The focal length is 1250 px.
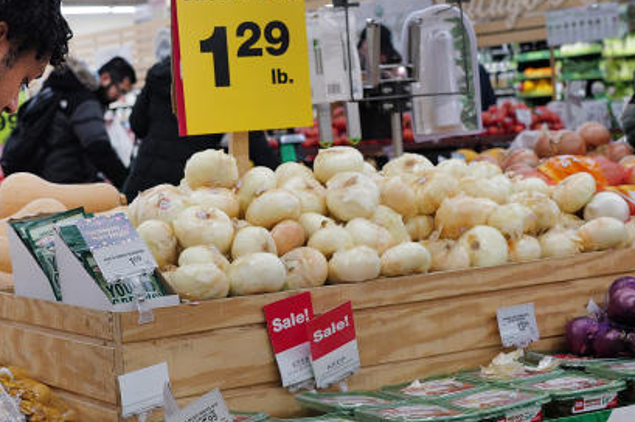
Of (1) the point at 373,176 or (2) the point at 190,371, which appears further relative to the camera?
(1) the point at 373,176

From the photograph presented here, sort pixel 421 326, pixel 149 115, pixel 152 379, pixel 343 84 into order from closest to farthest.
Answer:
pixel 152 379, pixel 421 326, pixel 343 84, pixel 149 115

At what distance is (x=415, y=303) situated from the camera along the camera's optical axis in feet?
8.15

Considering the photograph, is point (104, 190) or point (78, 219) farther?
point (104, 190)

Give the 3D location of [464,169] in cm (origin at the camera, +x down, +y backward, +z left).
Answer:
(-9, -293, -34)

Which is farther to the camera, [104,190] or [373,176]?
[104,190]

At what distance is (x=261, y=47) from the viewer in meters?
2.94

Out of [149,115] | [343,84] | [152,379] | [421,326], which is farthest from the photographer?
[149,115]

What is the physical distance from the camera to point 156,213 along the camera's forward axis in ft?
8.11

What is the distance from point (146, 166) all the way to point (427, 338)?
10.6 feet

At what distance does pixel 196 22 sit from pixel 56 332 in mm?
857

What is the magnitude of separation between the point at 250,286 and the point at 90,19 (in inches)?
964

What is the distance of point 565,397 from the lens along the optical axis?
2.25 m

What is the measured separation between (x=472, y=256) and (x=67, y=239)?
0.86m

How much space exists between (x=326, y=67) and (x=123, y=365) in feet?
5.50

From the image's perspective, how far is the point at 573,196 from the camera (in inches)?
117

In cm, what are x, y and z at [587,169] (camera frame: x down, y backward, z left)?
(-10, -333, -70)

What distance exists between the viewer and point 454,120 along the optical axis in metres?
4.18

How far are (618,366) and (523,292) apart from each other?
0.98ft

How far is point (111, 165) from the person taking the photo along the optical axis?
6092mm

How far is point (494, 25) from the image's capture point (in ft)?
44.9

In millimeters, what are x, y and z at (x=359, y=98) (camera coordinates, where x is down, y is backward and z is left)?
(-324, -3663, -119)

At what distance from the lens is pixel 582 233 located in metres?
2.84
